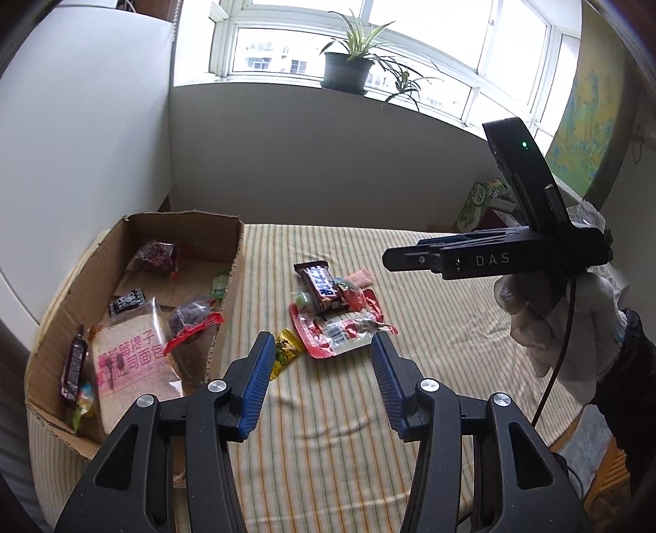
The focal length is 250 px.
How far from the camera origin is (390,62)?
48.0 cm

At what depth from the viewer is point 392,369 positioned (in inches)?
3.45

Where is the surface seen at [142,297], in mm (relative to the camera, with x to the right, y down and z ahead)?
(-199, 27, 224)

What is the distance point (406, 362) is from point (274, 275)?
8.90 inches

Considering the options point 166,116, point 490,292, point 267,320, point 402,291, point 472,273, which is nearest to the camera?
point 472,273

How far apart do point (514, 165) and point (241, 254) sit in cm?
24.7

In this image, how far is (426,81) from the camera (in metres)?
1.160

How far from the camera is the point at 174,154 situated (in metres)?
0.594

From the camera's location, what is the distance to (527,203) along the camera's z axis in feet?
0.374

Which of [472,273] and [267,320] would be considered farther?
[267,320]

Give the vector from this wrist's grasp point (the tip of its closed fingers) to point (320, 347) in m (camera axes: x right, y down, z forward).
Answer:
(-0.002, 0.035, 0.098)

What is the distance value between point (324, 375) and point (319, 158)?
0.660m

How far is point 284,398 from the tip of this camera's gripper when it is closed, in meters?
0.102

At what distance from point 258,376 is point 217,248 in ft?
0.751

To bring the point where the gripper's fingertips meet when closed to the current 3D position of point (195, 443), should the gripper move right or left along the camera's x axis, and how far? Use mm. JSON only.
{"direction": "left", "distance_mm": 33}

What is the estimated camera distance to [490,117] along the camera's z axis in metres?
1.334

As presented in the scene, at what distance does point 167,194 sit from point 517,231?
0.790 m

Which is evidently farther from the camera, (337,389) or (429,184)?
(429,184)

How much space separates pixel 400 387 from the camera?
0.077 meters

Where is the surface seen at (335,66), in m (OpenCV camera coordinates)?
(0.035, -0.575, 0.531)

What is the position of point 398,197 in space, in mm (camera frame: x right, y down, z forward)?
(275, -271, 863)

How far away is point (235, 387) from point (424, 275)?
32.7cm

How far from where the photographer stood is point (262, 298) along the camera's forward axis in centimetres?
26.9

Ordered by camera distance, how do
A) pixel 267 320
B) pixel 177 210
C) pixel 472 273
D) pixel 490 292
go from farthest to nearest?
pixel 177 210 > pixel 490 292 > pixel 267 320 > pixel 472 273

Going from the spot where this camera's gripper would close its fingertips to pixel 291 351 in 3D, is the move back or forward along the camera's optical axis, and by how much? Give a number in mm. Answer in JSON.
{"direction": "forward", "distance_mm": 96}

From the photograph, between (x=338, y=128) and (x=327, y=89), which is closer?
(x=327, y=89)

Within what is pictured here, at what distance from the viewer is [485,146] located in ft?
2.430
